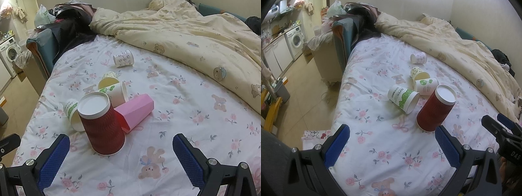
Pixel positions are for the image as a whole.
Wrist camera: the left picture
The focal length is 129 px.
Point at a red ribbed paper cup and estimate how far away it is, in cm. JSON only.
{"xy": [103, 125], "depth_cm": 21.5}
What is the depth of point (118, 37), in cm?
74.1
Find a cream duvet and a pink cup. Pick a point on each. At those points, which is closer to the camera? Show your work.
Cream duvet: at (199, 47), depth ≈ 40.5 cm
Pink cup: at (137, 112), depth ≈ 28.5 cm
Comparison: 28.5 < 40.5
Closer: pink cup
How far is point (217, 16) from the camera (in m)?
0.55
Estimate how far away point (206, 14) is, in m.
0.92
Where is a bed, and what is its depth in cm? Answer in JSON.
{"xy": [147, 190], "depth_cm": 19.1}
